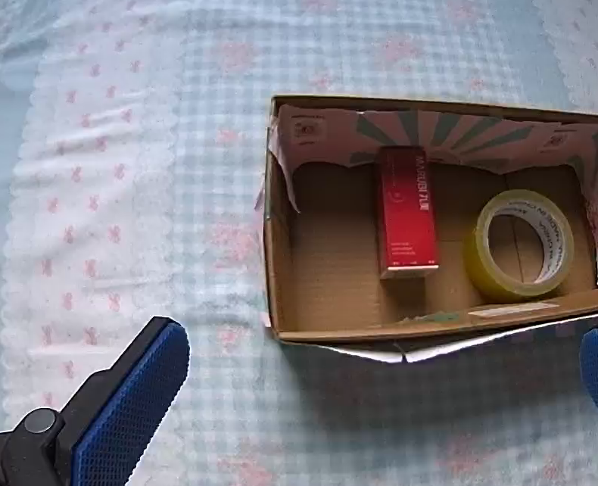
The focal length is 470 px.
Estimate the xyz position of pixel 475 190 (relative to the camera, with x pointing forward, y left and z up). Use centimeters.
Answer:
(41.1, -16.4, 4.8)

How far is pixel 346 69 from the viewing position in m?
0.446

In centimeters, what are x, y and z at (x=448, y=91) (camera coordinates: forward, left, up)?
(44.0, -15.0, 15.5)

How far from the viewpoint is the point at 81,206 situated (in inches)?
15.94

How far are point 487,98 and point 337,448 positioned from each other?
0.369 metres

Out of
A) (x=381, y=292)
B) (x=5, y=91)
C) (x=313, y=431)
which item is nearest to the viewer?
(x=313, y=431)

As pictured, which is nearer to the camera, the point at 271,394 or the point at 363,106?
the point at 363,106

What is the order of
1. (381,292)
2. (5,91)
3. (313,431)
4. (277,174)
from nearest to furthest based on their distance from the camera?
1. (277,174)
2. (313,431)
3. (381,292)
4. (5,91)

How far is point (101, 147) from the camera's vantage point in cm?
42.1

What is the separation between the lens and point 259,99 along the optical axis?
1.433 ft

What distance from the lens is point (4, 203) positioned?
0.405 meters

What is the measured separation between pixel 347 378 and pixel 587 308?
19.5 centimetres

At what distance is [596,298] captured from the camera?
32.4 centimetres

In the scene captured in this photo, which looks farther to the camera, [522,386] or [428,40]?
[428,40]

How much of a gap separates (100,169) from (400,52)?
327 millimetres

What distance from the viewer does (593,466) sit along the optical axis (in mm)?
337

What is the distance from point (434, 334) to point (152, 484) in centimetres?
26.3

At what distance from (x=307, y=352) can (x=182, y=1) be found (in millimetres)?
396

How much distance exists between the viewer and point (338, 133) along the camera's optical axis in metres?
0.366

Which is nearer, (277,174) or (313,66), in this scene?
(277,174)

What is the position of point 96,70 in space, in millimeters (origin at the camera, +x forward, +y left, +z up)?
(445, 225, 174)

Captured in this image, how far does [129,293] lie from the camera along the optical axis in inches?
15.22

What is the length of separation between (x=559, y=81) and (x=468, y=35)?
4.67 inches
